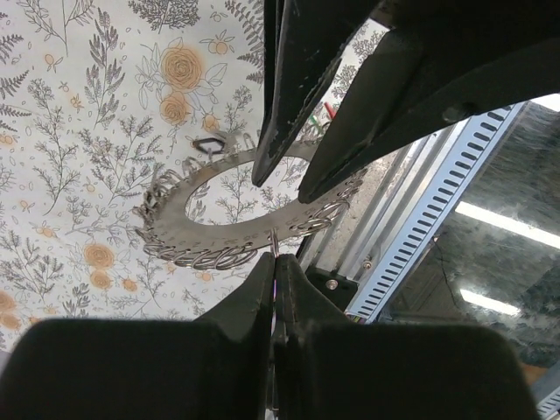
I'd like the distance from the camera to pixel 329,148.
13.6 cm.

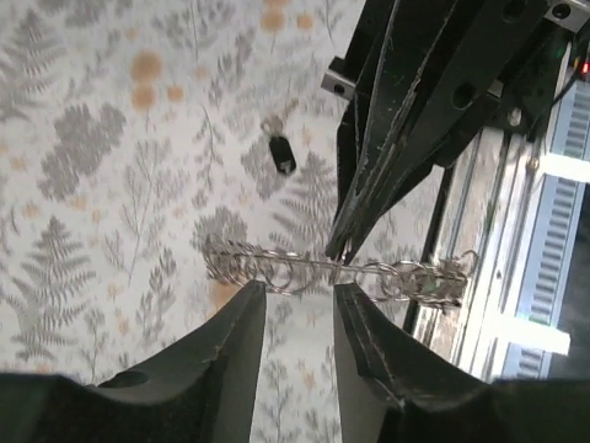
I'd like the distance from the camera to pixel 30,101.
58.8 cm.

